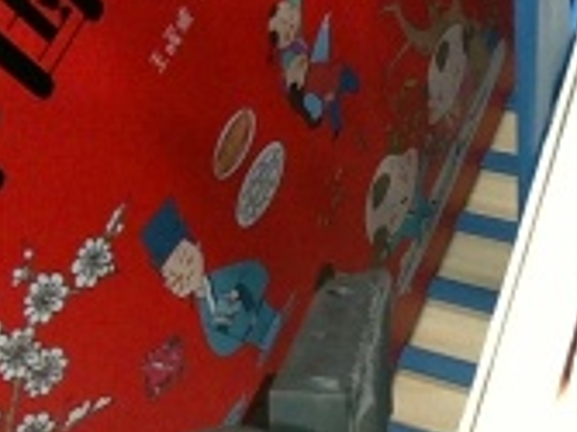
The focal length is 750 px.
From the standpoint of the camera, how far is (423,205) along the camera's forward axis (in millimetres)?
210

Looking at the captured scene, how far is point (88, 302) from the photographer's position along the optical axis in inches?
4.63

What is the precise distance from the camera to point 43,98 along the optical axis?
104 millimetres

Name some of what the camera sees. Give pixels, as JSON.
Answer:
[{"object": "thin white-edged book", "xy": [564, 295]}]

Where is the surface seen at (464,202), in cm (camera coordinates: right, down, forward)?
(5.7, -0.5, 23.9)

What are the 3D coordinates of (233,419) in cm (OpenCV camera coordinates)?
(-1.1, 4.2, 15.7)

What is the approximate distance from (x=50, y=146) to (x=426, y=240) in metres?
0.133

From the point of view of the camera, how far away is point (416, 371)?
8.79 inches

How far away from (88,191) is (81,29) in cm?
2.2

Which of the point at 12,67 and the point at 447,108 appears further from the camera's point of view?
the point at 447,108

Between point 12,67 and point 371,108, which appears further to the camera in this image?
point 371,108

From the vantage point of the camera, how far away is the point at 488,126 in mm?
239

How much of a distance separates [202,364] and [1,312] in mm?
46

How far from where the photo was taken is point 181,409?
0.467ft

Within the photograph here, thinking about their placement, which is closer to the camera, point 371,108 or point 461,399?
point 371,108

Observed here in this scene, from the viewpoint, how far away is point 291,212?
0.156 m

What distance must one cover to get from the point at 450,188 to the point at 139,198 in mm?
125

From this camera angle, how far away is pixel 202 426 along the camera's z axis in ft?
0.489
